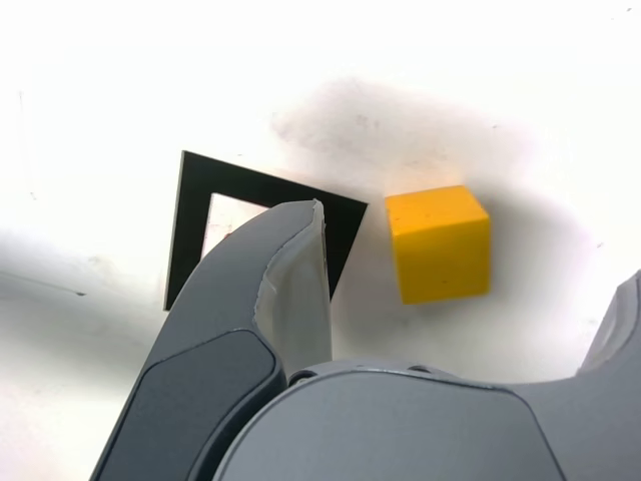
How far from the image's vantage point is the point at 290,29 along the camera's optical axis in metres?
0.166

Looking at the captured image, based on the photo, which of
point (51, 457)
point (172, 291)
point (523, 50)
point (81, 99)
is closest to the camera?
point (523, 50)

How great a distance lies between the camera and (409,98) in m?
0.176

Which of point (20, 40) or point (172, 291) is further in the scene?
point (172, 291)

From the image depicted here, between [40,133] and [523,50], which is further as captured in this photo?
[40,133]

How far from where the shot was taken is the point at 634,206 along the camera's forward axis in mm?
195

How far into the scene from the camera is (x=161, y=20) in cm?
16.7

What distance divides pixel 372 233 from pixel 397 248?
0.043 meters

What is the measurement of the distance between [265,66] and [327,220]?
0.264 ft

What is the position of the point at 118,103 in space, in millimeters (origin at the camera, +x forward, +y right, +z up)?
(185, -95, 65)

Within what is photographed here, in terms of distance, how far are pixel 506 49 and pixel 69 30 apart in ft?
0.623

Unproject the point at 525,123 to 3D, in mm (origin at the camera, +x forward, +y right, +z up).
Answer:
(178, 96, 54)

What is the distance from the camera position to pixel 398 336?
9.57 inches

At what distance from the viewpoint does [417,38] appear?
0.539 feet

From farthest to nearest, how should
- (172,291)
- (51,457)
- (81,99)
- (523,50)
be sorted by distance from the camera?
(51,457) > (172,291) > (81,99) > (523,50)

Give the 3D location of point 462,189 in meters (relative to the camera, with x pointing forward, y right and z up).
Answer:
(0.189, 0.070, 0.025)

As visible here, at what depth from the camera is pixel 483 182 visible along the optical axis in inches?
7.60

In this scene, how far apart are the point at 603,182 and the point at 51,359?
0.354m

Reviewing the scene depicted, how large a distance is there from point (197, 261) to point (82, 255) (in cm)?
6.9

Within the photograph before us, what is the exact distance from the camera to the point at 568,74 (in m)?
0.168

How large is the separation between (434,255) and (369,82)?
8.2 cm

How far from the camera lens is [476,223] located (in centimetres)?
16.1

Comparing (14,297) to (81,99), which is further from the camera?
(14,297)
